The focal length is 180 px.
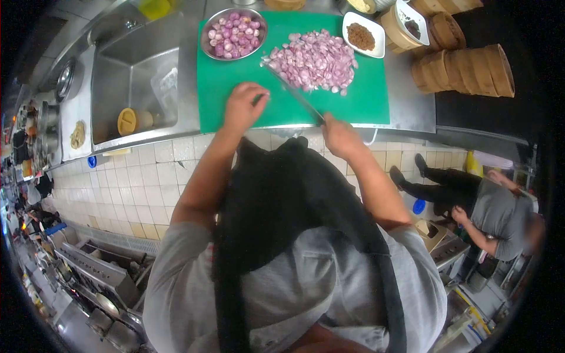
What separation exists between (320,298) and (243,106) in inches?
15.40

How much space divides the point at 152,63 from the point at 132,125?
0.368 m

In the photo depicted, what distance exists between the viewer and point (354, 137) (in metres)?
0.374

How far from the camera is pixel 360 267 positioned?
0.528 feet

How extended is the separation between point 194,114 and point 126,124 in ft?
1.600

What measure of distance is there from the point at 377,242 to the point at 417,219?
1.746 metres

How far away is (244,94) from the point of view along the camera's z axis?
388mm

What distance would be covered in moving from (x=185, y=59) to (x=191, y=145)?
96.4 cm

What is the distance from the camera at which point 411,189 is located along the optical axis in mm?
1514

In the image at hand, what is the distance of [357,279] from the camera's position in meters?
0.151

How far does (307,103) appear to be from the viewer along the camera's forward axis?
426mm

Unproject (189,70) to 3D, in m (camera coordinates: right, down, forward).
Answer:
(-0.265, -0.326, 0.455)

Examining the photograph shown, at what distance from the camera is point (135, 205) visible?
4.790 feet

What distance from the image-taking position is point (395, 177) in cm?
146.3

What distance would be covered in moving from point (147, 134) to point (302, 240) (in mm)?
603

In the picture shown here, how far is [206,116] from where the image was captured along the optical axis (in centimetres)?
46.6

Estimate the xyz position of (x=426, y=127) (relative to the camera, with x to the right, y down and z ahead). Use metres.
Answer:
(0.623, -0.189, 0.521)

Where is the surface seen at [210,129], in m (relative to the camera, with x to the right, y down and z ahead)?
(-0.179, -0.125, 0.480)
